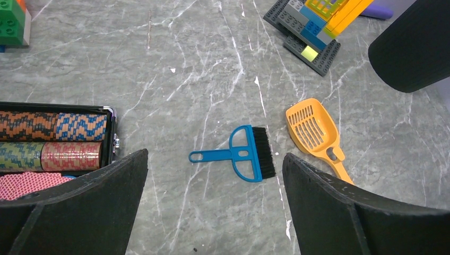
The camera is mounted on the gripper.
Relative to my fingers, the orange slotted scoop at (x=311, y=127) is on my right.
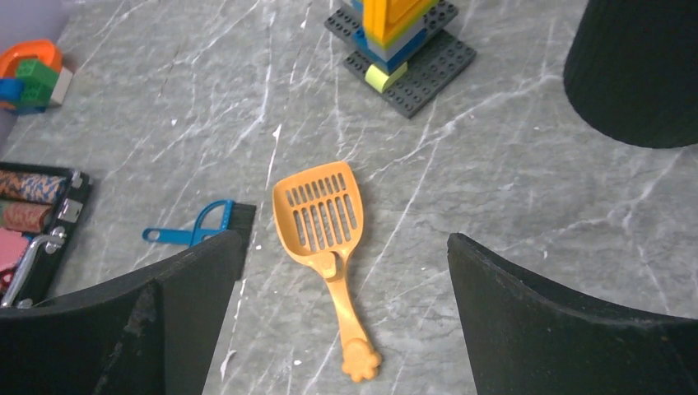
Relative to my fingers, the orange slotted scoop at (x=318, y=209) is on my left.
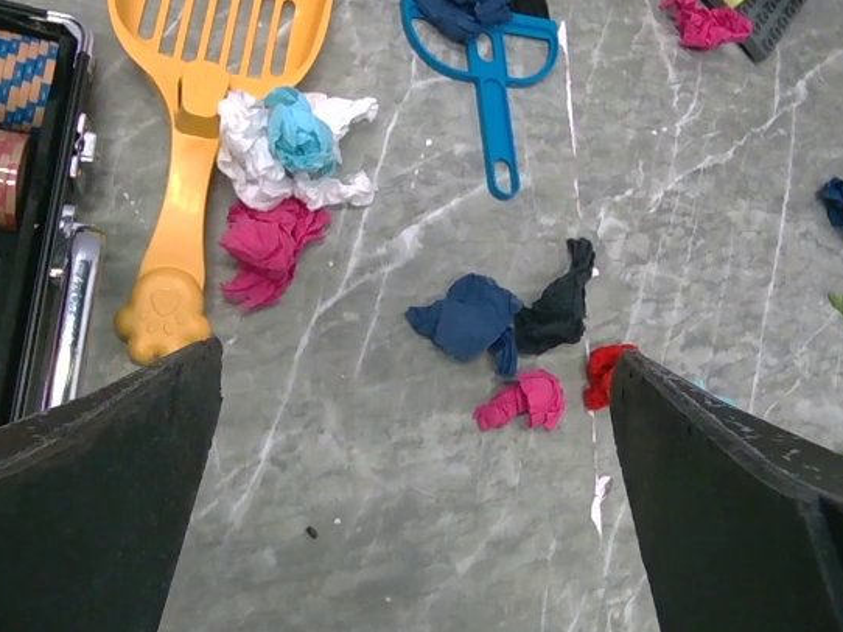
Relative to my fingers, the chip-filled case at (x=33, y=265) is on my left.
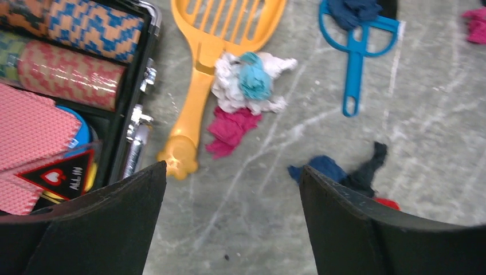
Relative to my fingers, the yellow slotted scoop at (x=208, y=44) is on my left.
